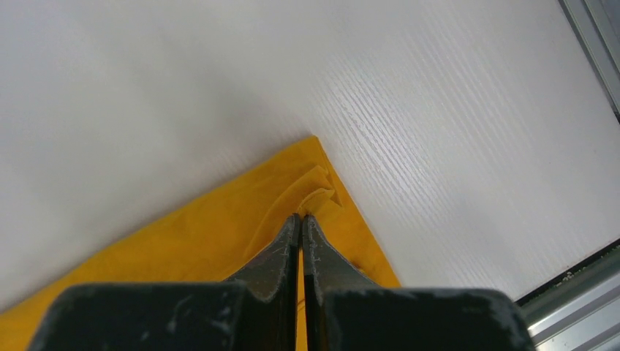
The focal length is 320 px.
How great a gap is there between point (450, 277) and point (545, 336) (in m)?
0.10

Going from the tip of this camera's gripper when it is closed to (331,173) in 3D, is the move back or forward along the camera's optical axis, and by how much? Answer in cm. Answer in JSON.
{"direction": "forward", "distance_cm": 7.1}

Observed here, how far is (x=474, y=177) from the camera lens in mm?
228

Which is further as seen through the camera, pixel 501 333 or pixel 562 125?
pixel 562 125

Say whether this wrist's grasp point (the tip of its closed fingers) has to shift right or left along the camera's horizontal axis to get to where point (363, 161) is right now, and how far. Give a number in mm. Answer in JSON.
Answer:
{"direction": "right", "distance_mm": 42}

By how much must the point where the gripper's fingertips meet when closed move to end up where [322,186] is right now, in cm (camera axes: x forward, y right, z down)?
(6.7, 1.2, -1.4)

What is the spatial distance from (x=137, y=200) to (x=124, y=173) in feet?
0.07

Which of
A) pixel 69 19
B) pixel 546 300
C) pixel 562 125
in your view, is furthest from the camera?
pixel 546 300

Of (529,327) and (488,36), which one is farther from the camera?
(529,327)

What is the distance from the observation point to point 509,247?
240 mm

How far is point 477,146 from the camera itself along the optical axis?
8.83 inches

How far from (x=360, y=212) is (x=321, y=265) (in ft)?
0.49

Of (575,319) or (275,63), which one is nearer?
(275,63)

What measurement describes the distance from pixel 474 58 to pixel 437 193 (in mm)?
96

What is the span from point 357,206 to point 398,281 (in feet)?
0.22

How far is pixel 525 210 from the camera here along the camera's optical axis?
23.4 centimetres

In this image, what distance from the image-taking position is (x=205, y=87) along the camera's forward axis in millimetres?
212

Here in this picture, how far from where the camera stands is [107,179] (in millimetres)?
222

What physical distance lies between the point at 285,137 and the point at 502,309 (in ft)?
0.64

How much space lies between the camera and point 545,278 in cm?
24.6

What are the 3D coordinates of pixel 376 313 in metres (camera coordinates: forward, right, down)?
(0.032, 0.007, 0.014)

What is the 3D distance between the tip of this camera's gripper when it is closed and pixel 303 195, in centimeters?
6.7

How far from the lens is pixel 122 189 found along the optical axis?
0.22 metres

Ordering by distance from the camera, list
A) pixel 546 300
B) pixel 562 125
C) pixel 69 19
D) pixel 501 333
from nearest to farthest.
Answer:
pixel 501 333 → pixel 69 19 → pixel 562 125 → pixel 546 300

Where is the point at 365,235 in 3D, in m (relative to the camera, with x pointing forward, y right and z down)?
(0.229, 0.040, 0.042)

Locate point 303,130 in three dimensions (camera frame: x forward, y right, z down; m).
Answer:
(0.219, -0.005, -0.033)

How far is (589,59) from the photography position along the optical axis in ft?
0.71
